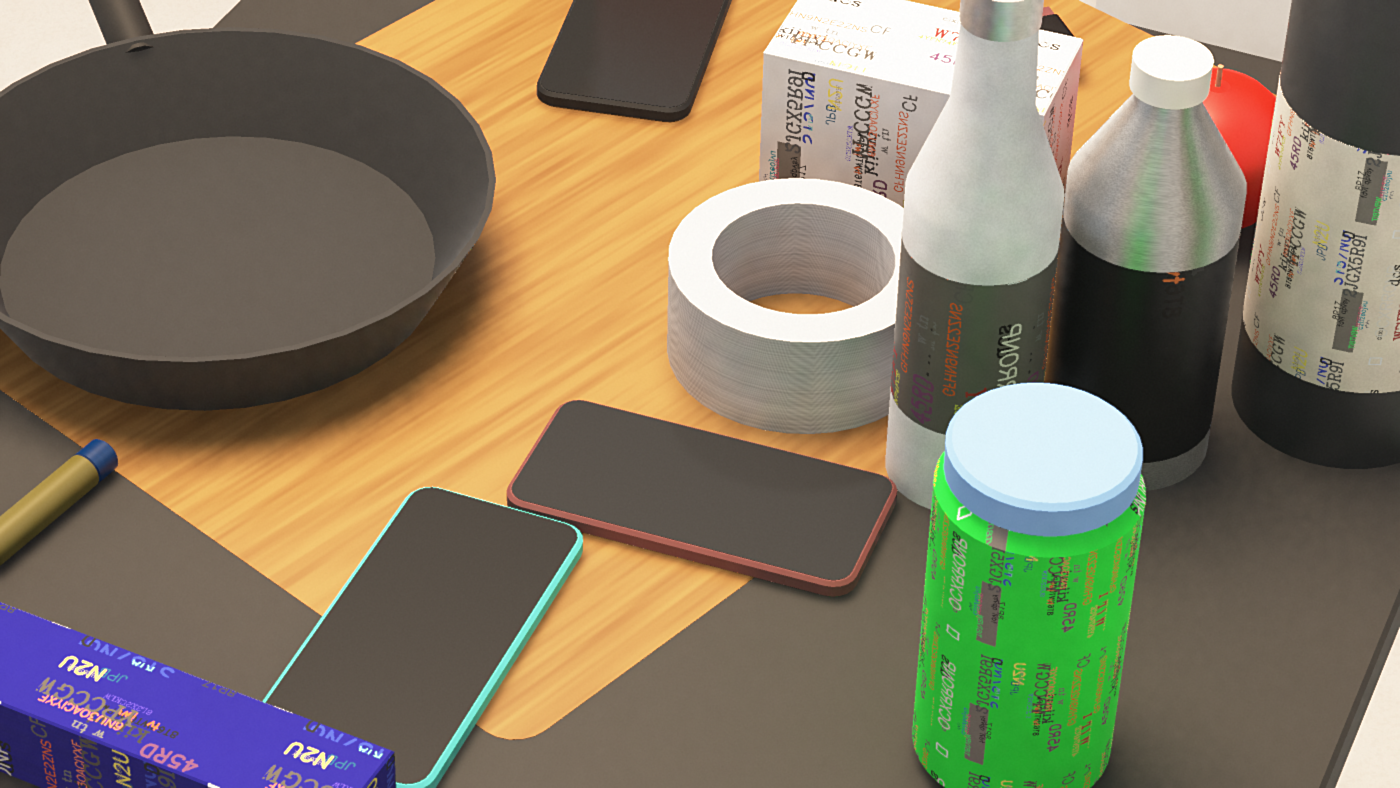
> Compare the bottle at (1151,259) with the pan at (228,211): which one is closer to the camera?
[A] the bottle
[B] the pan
A
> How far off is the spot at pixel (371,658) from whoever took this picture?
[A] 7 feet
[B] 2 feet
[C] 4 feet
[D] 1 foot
C
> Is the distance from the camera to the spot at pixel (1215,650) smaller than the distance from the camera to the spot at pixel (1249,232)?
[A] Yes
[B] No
A
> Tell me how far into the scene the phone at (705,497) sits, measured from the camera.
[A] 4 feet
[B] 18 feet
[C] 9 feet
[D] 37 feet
A
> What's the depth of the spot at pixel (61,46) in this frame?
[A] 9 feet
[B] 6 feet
A
